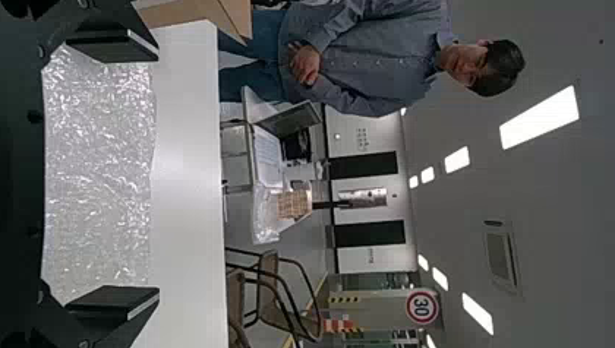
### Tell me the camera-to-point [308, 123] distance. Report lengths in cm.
~145cm

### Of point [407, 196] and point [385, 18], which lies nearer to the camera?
point [385, 18]

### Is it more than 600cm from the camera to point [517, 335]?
no

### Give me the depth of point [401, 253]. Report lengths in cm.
~827cm

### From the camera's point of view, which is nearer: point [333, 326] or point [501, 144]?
point [501, 144]

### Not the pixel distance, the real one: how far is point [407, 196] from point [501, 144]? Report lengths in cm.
~466cm

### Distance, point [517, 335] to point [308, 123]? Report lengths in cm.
~383cm

